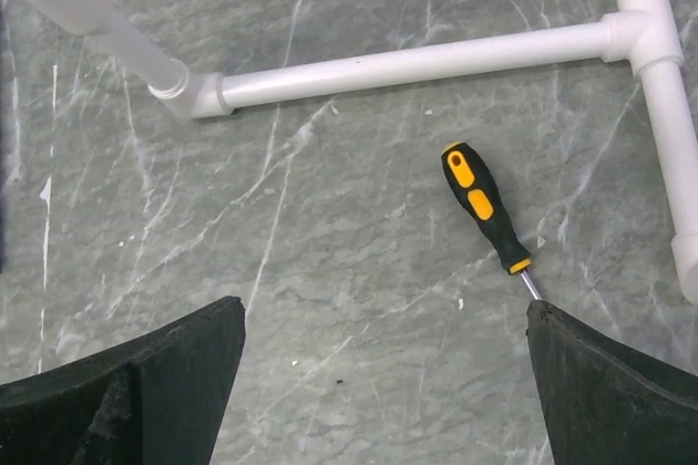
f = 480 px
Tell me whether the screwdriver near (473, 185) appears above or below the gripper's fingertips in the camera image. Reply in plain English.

The screwdriver near (473, 185) appears above the gripper's fingertips in the camera image.

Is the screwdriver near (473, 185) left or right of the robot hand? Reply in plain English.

In the photo, the screwdriver near (473, 185) is found to the right of the gripper.

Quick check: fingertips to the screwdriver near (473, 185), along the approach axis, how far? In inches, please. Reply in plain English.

Moving straight along its axis, the tool tip reaches the level of the screwdriver near (473, 185) after 6.7 in.

